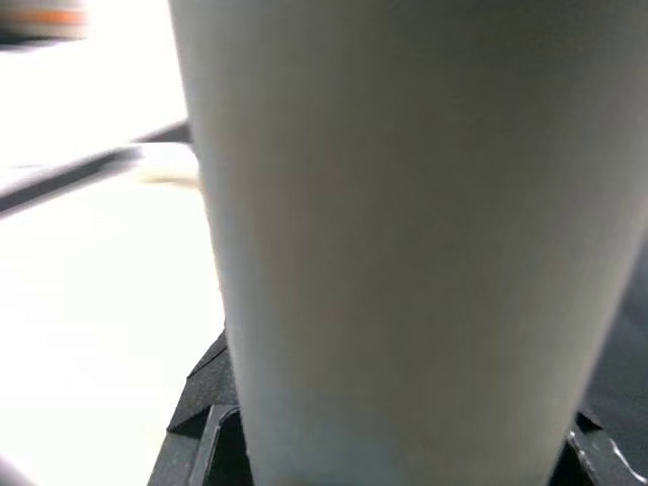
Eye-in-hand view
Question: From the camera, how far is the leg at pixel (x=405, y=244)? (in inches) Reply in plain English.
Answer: The distance between the lens and the leg at pixel (x=405, y=244) is 1.7 inches.

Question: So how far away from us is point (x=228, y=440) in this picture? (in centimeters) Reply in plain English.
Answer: The distance from the camera to point (x=228, y=440) is 6.2 centimeters.

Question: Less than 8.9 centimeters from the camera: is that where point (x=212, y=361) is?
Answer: Yes

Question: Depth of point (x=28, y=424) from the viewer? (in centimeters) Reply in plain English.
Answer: Along the camera's viewing axis, point (x=28, y=424) is 19.2 centimeters out.

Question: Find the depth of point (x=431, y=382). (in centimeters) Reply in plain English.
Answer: The distance between the lens and point (x=431, y=382) is 5.1 centimeters.

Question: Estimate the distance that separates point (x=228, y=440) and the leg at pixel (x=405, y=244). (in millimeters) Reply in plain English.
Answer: The distance from point (x=228, y=440) to the leg at pixel (x=405, y=244) is 42 millimeters.

